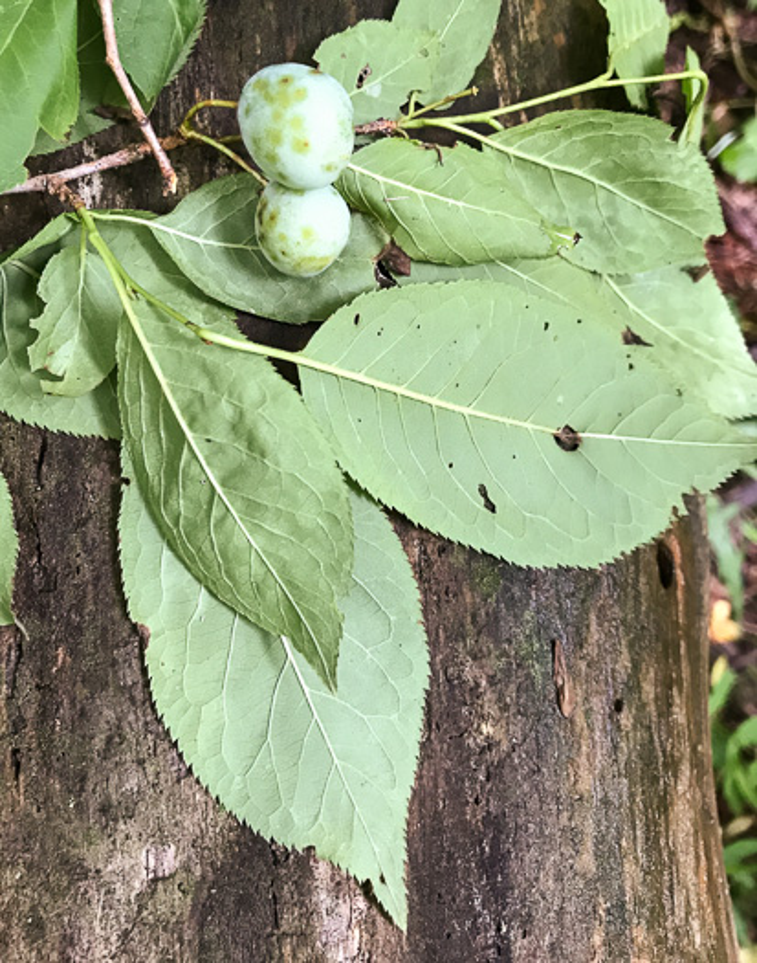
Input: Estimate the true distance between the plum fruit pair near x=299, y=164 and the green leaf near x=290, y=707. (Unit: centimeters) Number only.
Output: 11.0
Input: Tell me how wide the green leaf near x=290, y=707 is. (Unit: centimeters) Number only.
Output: 5.8
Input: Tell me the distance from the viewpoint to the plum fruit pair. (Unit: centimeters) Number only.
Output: 24.3
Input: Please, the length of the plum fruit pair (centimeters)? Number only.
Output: 4.0
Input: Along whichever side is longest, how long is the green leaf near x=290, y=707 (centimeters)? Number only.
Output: 11.2
